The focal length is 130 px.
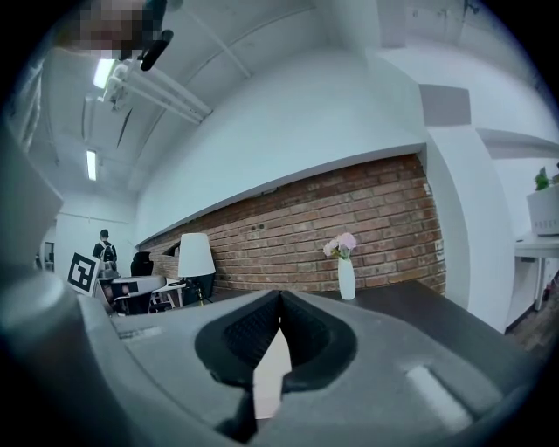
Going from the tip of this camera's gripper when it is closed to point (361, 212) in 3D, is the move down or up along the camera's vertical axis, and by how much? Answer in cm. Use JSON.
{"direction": "up", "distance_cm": 11.3}

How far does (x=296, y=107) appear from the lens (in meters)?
0.769

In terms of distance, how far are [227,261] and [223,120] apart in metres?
1.463

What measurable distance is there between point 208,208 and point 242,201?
0.322 m

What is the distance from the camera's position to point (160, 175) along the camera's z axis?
1974 mm

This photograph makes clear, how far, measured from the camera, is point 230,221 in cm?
107.4

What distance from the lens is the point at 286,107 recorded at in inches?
31.89

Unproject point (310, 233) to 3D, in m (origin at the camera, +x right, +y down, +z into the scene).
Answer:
(0.181, 0.061, 0.771)

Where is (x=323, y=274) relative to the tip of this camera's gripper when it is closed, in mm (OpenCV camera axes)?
(256, 240, 600)

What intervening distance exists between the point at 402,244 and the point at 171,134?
3.385m

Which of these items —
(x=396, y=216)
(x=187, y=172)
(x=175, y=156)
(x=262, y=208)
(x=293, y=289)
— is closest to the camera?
(x=396, y=216)

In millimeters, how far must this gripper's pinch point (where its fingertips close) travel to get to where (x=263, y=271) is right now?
828

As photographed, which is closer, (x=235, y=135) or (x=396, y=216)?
(x=396, y=216)

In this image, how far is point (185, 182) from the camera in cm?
131.8

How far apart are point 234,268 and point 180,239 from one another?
1.045m

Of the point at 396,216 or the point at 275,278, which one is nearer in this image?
the point at 396,216

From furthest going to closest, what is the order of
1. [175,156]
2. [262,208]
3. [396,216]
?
[175,156] → [262,208] → [396,216]

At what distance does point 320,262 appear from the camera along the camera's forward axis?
0.723 metres

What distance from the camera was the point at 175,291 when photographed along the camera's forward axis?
1081 mm

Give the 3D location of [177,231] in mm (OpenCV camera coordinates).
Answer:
(-1381, 114, 1519)

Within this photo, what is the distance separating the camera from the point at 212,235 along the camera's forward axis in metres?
1.160

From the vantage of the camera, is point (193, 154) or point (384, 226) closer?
point (384, 226)

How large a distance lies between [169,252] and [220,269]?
722 millimetres

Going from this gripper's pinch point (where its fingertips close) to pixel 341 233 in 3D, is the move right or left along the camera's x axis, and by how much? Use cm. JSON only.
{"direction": "right", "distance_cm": 35.1}

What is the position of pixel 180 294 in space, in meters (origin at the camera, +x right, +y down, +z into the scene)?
(-1.023, 0.732, 1.065)

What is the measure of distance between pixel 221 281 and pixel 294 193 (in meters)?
0.957

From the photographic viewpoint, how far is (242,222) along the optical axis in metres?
1.012
